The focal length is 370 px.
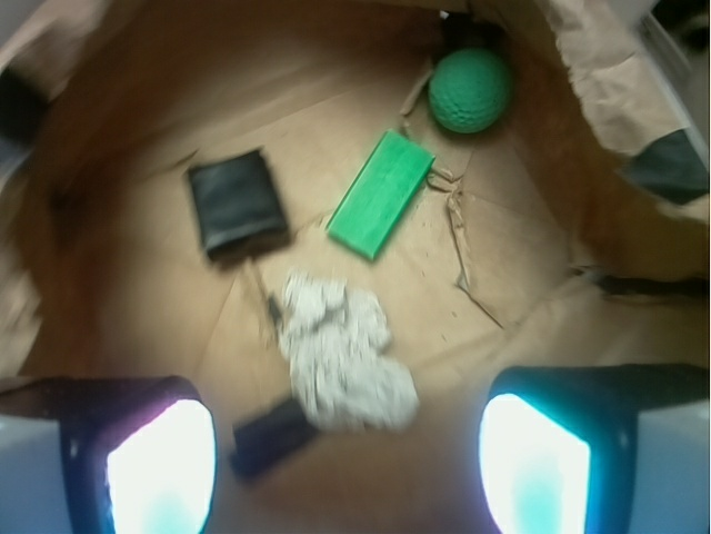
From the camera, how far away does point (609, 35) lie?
98 mm

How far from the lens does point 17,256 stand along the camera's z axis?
11.6 centimetres

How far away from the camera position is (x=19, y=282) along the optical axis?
110mm

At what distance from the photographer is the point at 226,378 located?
18.8 cm

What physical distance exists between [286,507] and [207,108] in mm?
220

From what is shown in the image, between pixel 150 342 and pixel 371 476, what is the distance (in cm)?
13.4

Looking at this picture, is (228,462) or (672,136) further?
(228,462)

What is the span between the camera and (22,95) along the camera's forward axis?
0.115 metres

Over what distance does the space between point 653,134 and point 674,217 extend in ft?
0.082

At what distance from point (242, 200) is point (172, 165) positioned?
0.062m

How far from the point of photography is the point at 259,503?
0.180 m

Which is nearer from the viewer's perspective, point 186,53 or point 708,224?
point 708,224

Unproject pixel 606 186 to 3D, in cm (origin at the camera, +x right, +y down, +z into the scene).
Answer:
(12.6, -4.0, 16.4)

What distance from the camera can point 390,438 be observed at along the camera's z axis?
183 mm

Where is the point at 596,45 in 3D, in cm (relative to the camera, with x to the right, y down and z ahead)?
(7.6, -6.7, 9.8)

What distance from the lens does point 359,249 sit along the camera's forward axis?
0.186 m

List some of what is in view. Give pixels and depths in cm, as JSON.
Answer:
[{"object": "black cube", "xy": [236, 204], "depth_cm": 17.4}, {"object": "green block", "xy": [379, 194], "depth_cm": 18.8}, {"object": "ball", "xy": [470, 91], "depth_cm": 17.4}]
